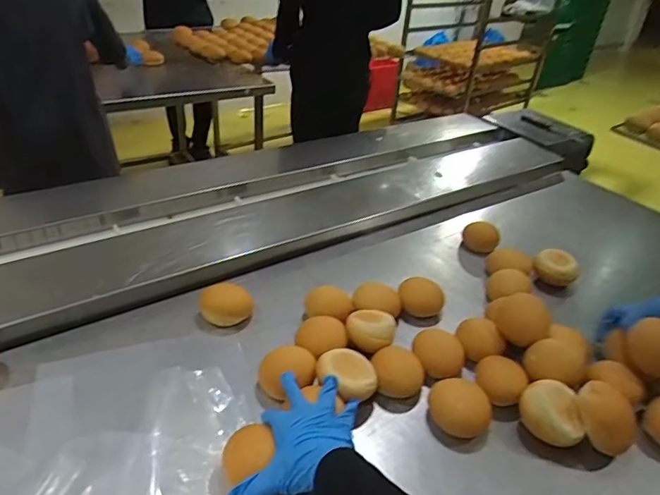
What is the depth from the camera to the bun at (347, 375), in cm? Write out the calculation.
Edge pixels: (316, 374), (376, 374)
True size across the line of sight ≈ 8.3 cm
Size in the image = 376 - 316 = 60 px
Focal length ≈ 490 px
Depth = focal length × true size / size in the image = 490 × 8.3 / 60 = 67.8 cm
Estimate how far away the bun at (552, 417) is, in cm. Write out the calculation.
Edge pixels: (552, 379), (552, 446)
True size across the line of sight ≈ 8.9 cm
Size in the image = 446 - 379 = 67 px
Depth = focal length × true size / size in the image = 490 × 8.9 / 67 = 65.1 cm
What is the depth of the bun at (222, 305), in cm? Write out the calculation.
Edge pixels: (198, 305), (253, 305)
True size across the line of sight ≈ 9.0 cm
Size in the image = 253 - 198 = 55 px
Depth = focal length × true size / size in the image = 490 × 9.0 / 55 = 80.2 cm
